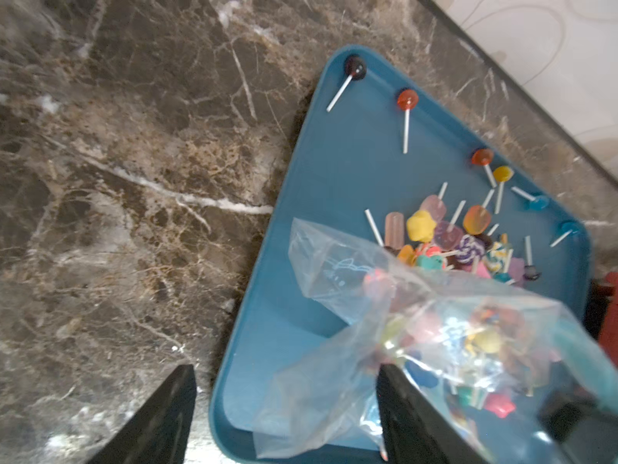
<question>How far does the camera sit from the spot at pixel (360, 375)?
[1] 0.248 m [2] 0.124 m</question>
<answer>2</answer>
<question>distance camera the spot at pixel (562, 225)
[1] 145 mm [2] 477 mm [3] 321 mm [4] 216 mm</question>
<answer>3</answer>
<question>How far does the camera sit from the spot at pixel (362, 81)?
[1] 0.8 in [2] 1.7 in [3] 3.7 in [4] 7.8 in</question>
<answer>4</answer>
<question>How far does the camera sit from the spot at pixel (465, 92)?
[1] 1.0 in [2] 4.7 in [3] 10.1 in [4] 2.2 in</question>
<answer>3</answer>
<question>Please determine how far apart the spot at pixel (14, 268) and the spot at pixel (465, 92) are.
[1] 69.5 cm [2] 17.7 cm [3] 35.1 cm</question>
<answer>3</answer>
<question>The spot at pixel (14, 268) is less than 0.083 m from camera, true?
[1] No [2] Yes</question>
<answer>1</answer>
